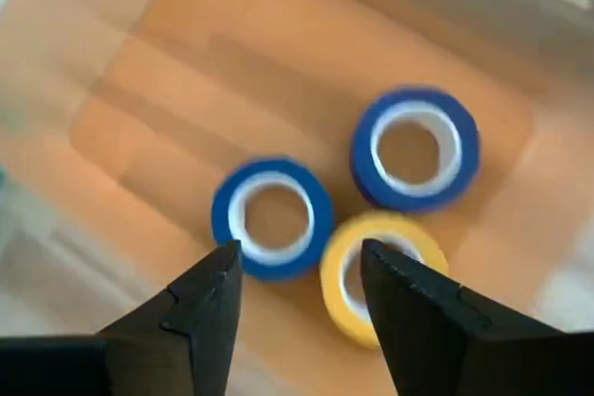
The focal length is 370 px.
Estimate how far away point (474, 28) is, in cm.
19.9
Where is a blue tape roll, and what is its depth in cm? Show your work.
Position in the image: (268, 263)
Endpoints: (232, 175), (316, 262)
Apparent size = √((316 - 232)² + (262 - 175)²) = 121 px
Actual size ≈ 6.1 cm
Depth = focal length · actual size / apparent size = 370 · 6.1 / 121 = 18.7 cm
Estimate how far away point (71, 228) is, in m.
0.229
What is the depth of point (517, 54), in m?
0.196
